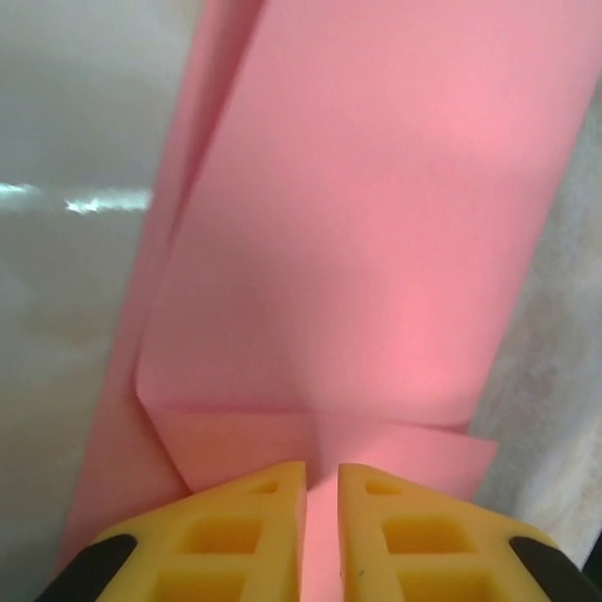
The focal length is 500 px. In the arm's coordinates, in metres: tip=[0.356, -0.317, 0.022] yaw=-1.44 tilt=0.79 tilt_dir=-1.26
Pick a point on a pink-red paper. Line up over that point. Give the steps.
Pink-red paper: at (368, 151)
Spot straight below the gripper: (302, 471)
Offset right in the picture ≈ 0.017 m
Offset up in the picture ≈ 0.060 m
Picture right, in the arm's axes = (cos(yaw), sin(yaw)) = (cos(-1.44), sin(-1.44)) = (0.130, -0.991)
Picture up, in the arm's axes = (-sin(yaw), cos(yaw)) = (0.991, 0.130)
Move = offset right × picture right + offset up × picture up = 0.017 × (0.130, -0.991) + 0.060 × (0.991, 0.130) = (0.062, -0.009) m
Goal = tip + move = (0.356, -0.317) + (0.062, -0.009) = (0.418, -0.326) m
Distance to move = √(0.062² + (-0.009)²) = 0.063 m
Lined up to begin with (within 0.02 m)? 0.063 ≥ 0.02, so no
